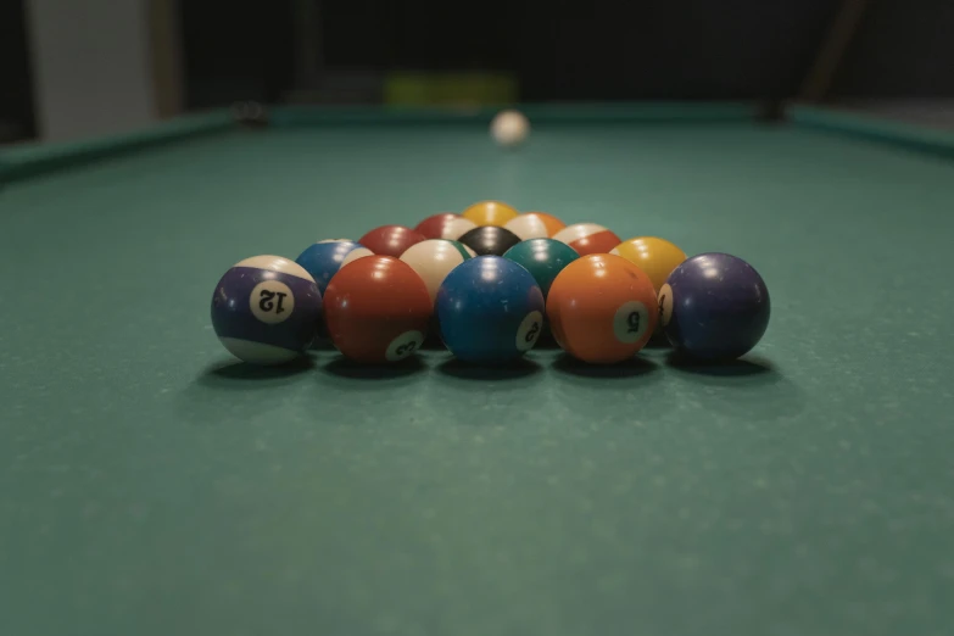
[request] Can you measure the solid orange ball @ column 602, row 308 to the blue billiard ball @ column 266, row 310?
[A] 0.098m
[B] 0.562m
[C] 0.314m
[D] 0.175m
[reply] D
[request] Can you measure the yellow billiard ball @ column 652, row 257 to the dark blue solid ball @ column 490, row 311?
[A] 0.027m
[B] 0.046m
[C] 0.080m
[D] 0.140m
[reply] D
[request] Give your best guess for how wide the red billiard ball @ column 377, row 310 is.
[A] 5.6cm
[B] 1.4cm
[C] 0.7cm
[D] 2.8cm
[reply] A
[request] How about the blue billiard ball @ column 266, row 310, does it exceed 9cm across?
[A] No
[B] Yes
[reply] A
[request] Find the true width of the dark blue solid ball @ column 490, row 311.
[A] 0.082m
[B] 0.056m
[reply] B
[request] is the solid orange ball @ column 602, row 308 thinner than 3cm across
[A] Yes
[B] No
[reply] B
